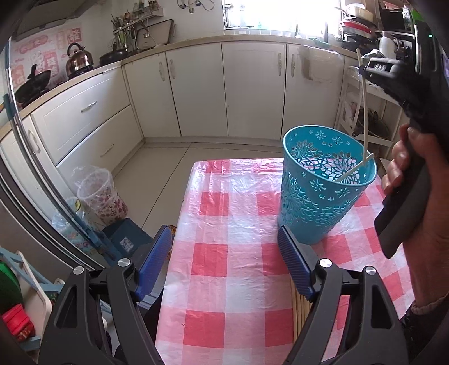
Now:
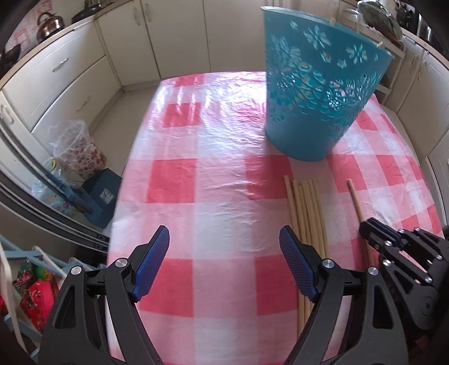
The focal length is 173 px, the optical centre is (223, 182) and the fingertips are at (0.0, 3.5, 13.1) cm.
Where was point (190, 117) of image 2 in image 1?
[220, 208]
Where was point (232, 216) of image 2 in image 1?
[252, 286]
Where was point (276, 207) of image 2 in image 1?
[281, 279]
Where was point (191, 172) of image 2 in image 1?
[224, 255]
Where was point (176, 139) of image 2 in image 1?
[211, 227]
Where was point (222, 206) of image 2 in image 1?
[245, 279]
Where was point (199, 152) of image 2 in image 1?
[229, 240]
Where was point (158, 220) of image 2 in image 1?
[201, 287]
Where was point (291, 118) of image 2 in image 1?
[296, 222]
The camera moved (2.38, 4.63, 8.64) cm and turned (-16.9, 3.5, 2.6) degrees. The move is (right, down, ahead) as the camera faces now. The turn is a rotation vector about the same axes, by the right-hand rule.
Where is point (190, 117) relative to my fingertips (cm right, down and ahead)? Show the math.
In image 1: (220, 208)
Lens distortion: too large to triangulate
Estimated depth ≈ 23.2 cm
Right of the camera ≈ -4.7 cm
Down from the camera ≈ -9.2 cm
From the fingertips = (right, down, depth) - fingertips = (-4.7, -9.2, 23.2) - (0.0, 3.5, 13.1) = (-4.7, -12.7, 10.1) cm
Between the fingers? no
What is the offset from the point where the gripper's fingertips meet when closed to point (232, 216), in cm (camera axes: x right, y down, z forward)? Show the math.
In image 1: (252, 286)
Lens distortion: too large to triangulate
Estimated depth ≈ 16.3 cm
Right of the camera = (x - centre x) · depth / focal length = (232 - 223) · 16.3 / 173 = 0.8 cm
Down from the camera = (y - centre y) · depth / focal length = (216 - 182) · 16.3 / 173 = 3.2 cm
From the fingertips = (right, down, depth) - fingertips = (0.8, 3.2, 16.3) - (0.0, 3.5, 13.1) = (0.8, -0.3, 3.2) cm
Between the fingers? no
